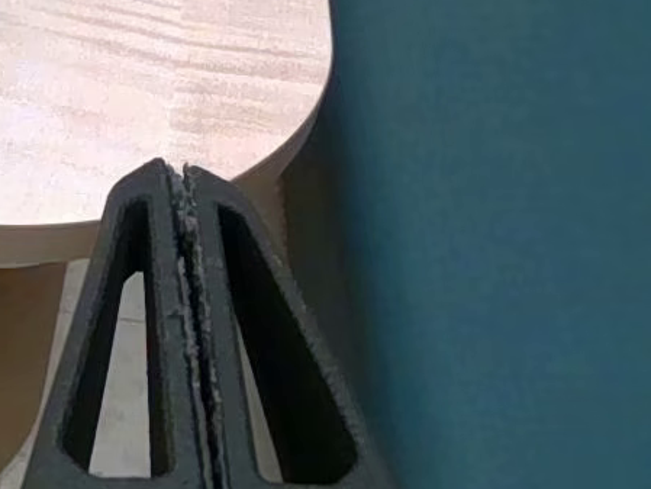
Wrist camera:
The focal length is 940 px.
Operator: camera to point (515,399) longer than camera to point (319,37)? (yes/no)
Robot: Yes.
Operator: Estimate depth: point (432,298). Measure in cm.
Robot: Approximately 77.7 centimeters.
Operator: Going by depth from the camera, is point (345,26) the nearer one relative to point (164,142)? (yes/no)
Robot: No.
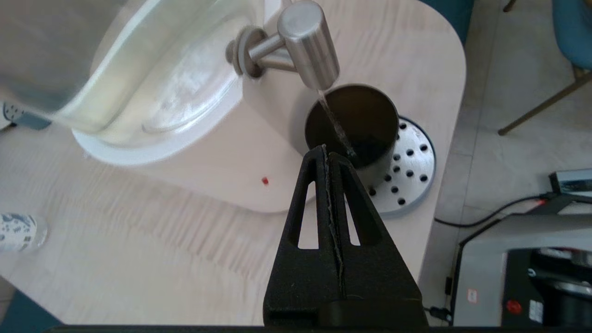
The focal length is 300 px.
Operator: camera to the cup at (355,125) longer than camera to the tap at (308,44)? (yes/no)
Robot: Yes.
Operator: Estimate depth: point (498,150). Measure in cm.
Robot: Approximately 102.6 centimeters.
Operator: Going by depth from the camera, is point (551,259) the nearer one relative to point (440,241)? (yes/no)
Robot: Yes.
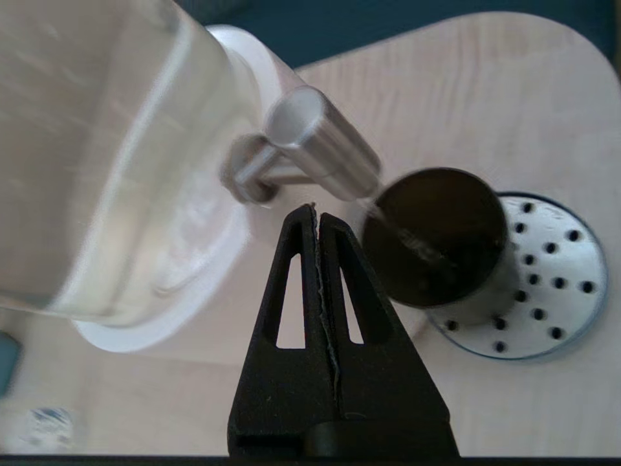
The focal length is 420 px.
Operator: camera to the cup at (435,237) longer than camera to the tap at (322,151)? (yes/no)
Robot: Yes.
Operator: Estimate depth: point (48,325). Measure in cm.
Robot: Approximately 78.0 centimeters.
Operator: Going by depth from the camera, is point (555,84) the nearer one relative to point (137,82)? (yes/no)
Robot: No.
